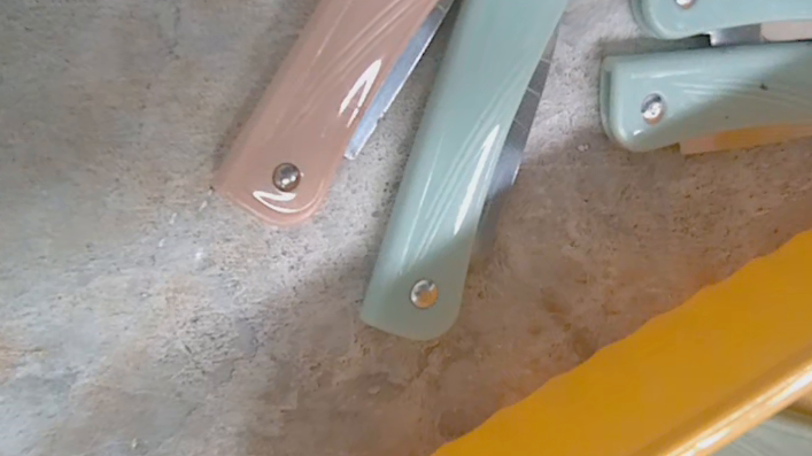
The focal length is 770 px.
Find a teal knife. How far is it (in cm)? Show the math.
Pixel: (476, 120)
Edges: (426, 103), (512, 133)
Size in pixels = √((512 - 426)² + (133 - 103)²) = 91 px
Real size ≈ 2.0 cm
Depth = focal length × real size / size in pixels = 770 × 2.0 / 91 = 16.9 cm
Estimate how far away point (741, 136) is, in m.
0.20
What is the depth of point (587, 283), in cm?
19.7
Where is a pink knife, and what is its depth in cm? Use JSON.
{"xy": [379, 12], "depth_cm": 15.8}
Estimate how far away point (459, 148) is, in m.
0.17
